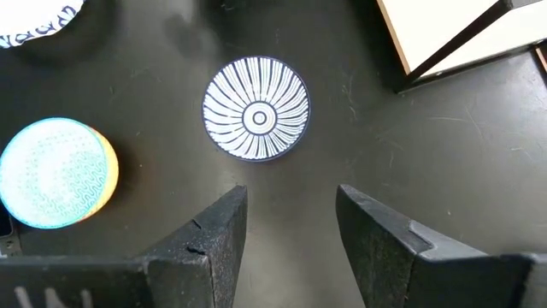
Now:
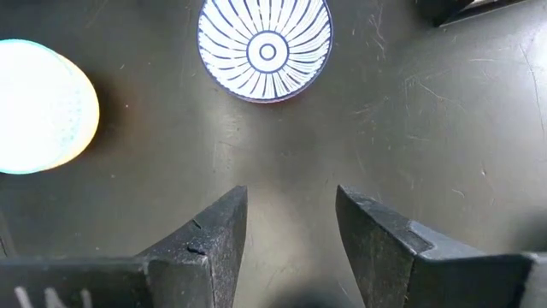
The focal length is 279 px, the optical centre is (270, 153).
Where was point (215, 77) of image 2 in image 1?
[216, 142]
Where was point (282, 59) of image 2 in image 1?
[271, 123]
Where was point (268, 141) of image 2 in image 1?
[263, 192]
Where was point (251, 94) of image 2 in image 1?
[246, 154]
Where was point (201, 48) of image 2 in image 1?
[205, 119]
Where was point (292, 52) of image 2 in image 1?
[280, 117]
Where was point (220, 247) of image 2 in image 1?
on the gripper
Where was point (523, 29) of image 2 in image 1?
[465, 94]
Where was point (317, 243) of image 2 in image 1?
[309, 283]
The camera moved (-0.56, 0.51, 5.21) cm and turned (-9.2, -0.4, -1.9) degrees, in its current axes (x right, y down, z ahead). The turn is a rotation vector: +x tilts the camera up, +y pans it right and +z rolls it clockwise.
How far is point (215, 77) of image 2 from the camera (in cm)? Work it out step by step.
Same point in image 1: (216, 142)
Lens distortion: small
With the camera's turn undone = (216, 142) rotated by (9.2, 0.4, 1.9) degrees = (218, 95)
Parallax in y = 95 - 77 = 18 px
Pixels from centre = 95 - 153 = -58 px
Depth = (focal length × move down - pixels from centre × move ahead) / parallax = (279 × 0.51 - (-58) × 5.21) / 18 = (142.29 - (-302.18)) / 18 = 444.47 / 18 = 24.7 cm
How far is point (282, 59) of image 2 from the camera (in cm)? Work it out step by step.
Same point in image 1: (271, 123)
Lens distortion: small
With the camera's turn undone = (271, 123) rotated by (9.2, 0.4, 1.9) degrees = (275, 77)
Parallax in y = 77 - 59 = 18 px
Pixels from centre = 77 - 153 = -76 px
Depth = (focal length × move down - pixels from centre × move ahead) / parallax = (279 × 0.51 - (-76) × 5.21) / 18 = (142.29 - (-395.96)) / 18 = 538.25 / 18 = 29.9 cm
